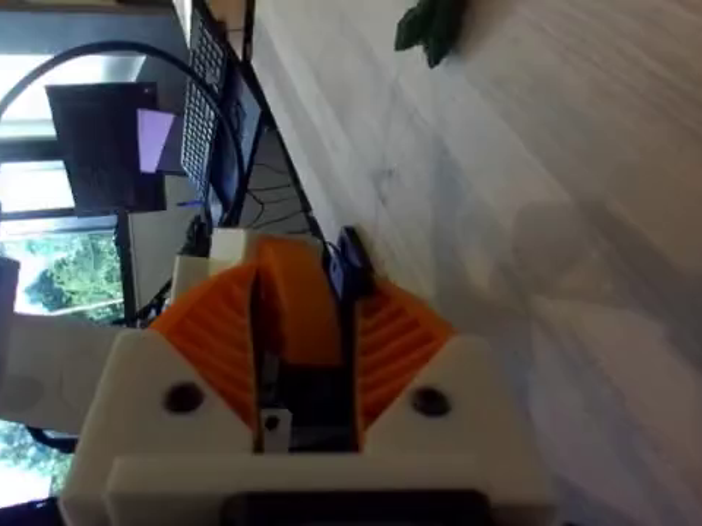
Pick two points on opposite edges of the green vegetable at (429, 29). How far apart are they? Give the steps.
Physical size ≈ 4.1 cm
Edges: (398, 22), (463, 37)
Apparent size = sqrt((463 - 398)^2 + (37 - 22)^2) = 67 px
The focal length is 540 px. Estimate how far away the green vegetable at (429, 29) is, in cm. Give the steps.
Distance from the camera = focal length * physical size / apparent size = 540 * 4.1 / 67 = 33.0 cm
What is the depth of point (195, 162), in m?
1.164
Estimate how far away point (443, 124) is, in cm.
34.4
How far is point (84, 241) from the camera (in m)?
3.032
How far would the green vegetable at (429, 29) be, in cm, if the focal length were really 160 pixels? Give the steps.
Distance from the camera = focal length * physical size / apparent size = 160 * 4.1 / 67 = 9.8 cm
